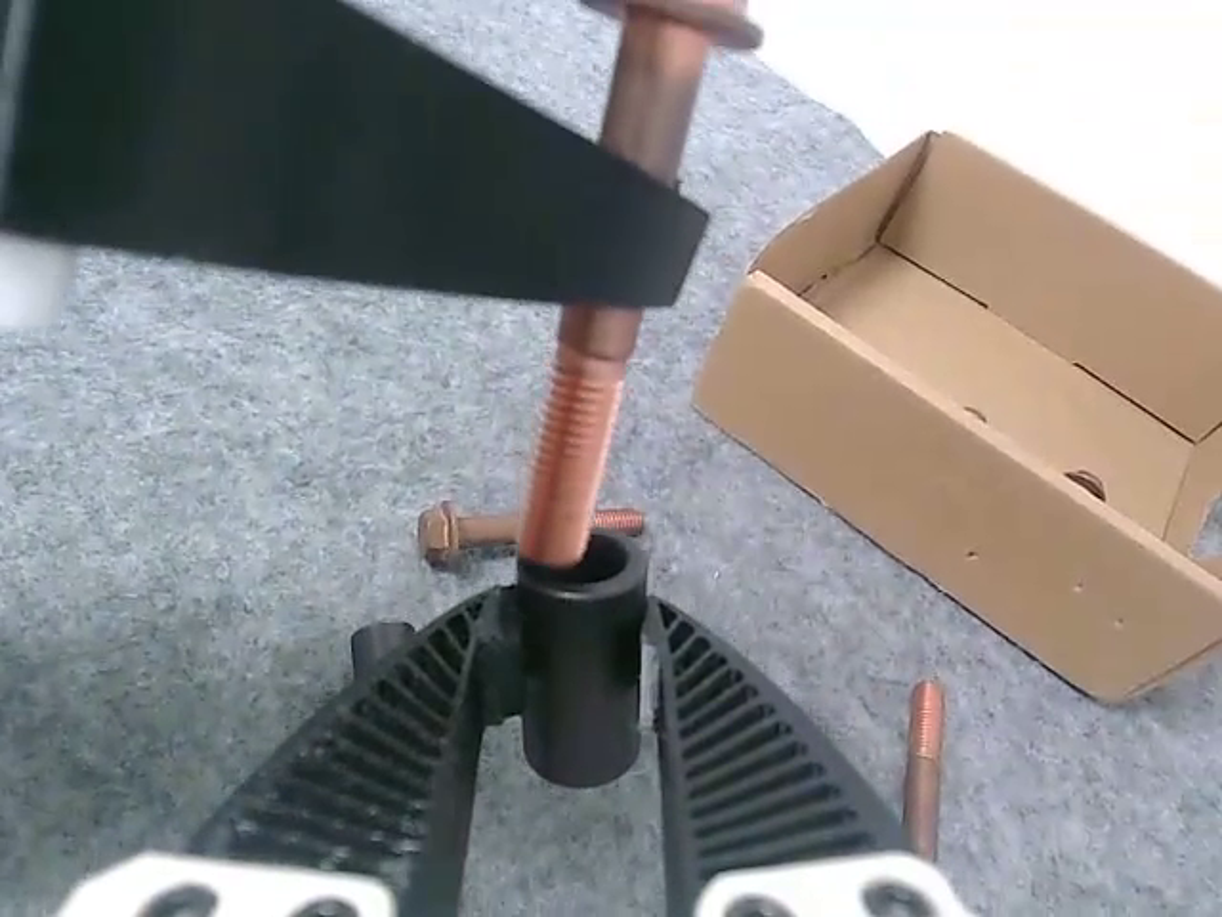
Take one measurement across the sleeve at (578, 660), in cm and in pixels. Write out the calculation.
Physical size ≈ 1.7 cm
Edges: (524, 660), (640, 660)
Size in pixels = 640 − 524 = 116 px
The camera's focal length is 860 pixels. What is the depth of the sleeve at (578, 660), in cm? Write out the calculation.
Distance = focal length × physical size / size in pixels = 860 × 1.7 / 116 = 12.6 cm
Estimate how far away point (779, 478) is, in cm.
33.2
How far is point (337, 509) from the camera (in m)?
0.273
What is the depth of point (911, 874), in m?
0.075
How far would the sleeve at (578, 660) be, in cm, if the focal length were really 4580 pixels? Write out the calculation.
Distance = focal length × physical size / size in pixels = 4580 × 1.7 / 116 = 67.1 cm
